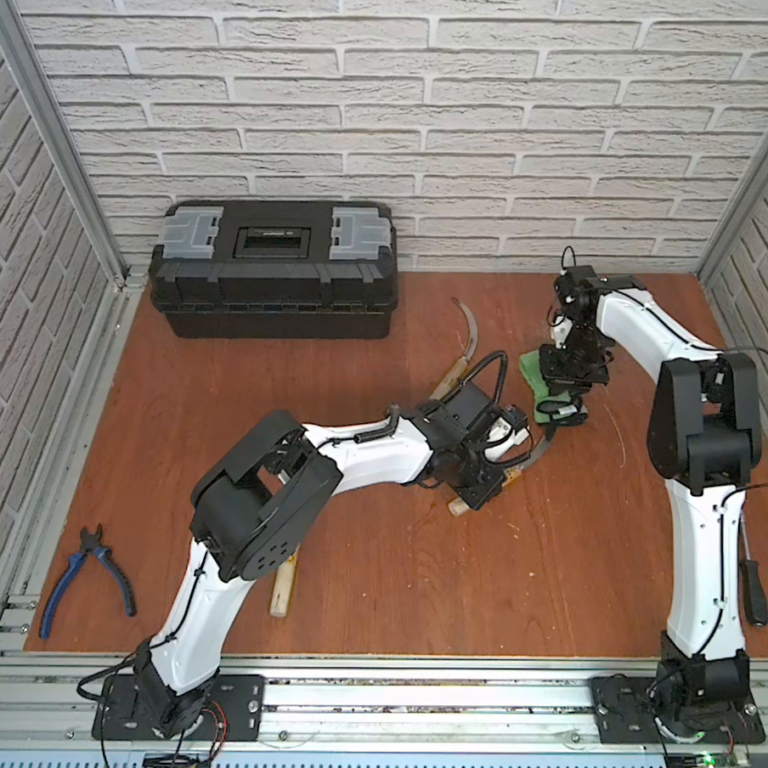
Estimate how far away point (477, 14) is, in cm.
88.5
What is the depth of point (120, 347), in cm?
113.7
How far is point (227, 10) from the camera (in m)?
0.88
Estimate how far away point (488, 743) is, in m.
0.75
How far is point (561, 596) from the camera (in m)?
0.85
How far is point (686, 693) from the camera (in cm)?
66.6
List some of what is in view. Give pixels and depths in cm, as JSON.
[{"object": "blue handled pliers", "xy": [92, 544], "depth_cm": 87.6}, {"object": "aluminium front rail frame", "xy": [522, 711], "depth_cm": 77.2}, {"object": "black plastic toolbox", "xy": [221, 268], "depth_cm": 99.7}]
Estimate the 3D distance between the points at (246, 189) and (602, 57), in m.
0.63
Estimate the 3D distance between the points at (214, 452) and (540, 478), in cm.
51.9
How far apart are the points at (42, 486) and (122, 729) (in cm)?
41.6
